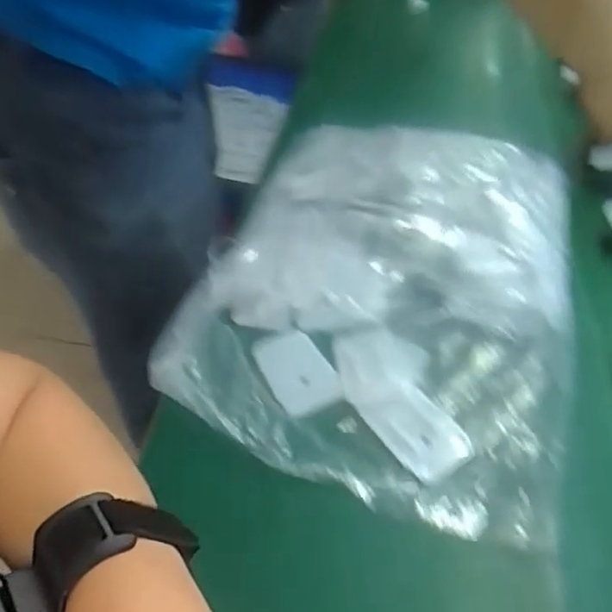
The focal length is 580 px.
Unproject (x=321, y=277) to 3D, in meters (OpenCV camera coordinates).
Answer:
(0.012, -0.022, 0.446)

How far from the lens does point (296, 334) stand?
1.375ft

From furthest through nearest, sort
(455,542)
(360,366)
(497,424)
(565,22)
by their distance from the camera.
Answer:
(565,22) > (360,366) > (497,424) > (455,542)

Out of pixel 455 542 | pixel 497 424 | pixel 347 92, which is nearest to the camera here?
pixel 455 542

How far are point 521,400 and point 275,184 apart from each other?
11.00 inches

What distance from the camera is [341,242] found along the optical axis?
1.499ft

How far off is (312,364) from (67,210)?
0.282 meters

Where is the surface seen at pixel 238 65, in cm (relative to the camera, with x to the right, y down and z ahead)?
(-14.4, -51.1, 123.1)

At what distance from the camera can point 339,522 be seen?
1.129 ft

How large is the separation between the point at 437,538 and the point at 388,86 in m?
0.892

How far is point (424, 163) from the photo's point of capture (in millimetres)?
453

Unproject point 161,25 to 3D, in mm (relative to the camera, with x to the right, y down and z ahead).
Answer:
(-120, -233, 482)

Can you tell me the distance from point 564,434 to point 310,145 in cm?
33.5

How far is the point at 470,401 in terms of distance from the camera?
38.2cm

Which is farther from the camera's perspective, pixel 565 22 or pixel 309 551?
pixel 565 22

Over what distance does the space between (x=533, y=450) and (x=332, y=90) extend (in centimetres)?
94.4

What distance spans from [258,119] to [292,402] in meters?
0.822

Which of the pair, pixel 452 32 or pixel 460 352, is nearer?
pixel 460 352

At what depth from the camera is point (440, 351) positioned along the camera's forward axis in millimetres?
401

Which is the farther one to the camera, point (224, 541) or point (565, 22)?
point (565, 22)

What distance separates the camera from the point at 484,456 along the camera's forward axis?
1.149 ft

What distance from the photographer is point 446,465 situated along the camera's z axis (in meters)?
0.351

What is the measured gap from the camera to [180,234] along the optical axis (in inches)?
22.10
